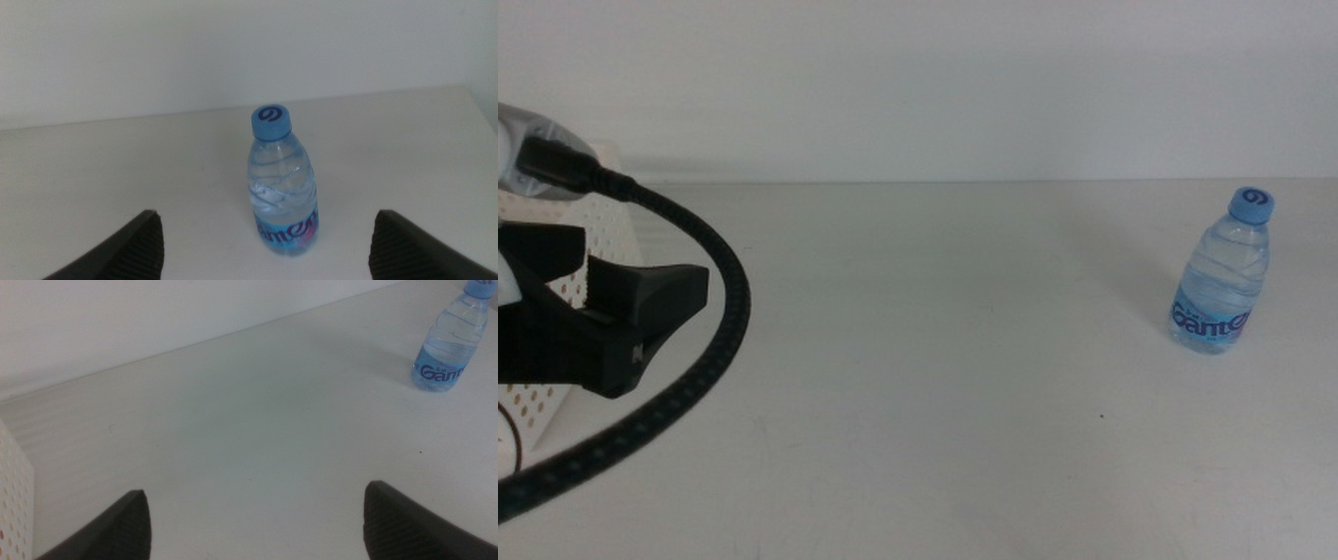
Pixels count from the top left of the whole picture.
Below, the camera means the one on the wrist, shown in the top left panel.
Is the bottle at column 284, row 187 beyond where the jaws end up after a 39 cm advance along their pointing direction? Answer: No.
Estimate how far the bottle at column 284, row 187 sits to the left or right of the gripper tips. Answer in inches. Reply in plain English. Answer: The lateral move that lines the hand up with the bottle at column 284, row 187 is 0.9 in right.
